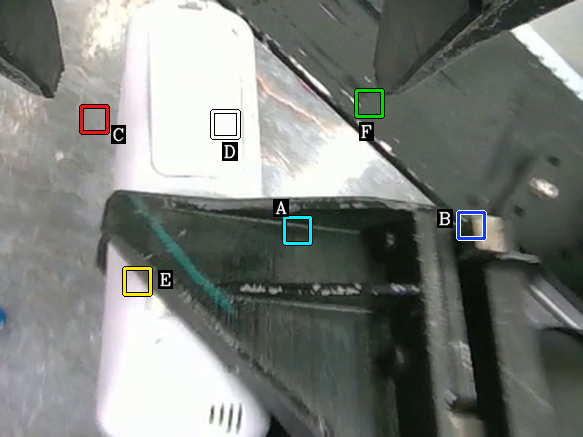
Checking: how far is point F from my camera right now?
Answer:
0.366 m.
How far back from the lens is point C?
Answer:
0.316 m.
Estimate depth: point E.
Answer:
0.160 m.
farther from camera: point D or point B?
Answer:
Point D.
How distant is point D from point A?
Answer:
0.040 m.
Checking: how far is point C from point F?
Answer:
0.158 m.
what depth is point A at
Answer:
0.169 m.
